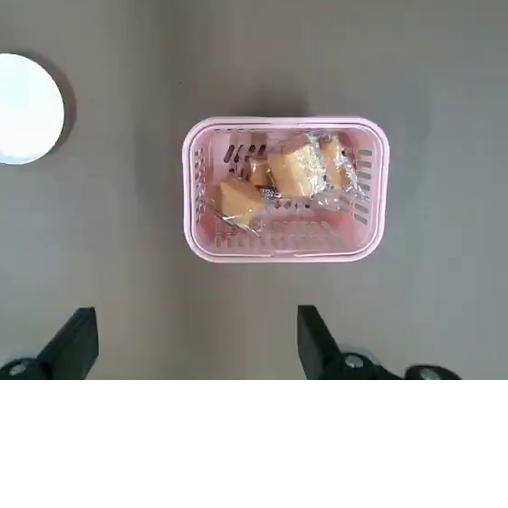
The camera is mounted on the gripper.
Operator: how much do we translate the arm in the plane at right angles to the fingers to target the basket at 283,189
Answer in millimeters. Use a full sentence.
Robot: The horizontal and vertical correction to target the basket at 283,189 is 107 mm right and 3 mm up.
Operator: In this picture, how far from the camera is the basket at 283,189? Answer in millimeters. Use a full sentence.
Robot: Measured from the camera, the basket at 283,189 is 551 mm away.
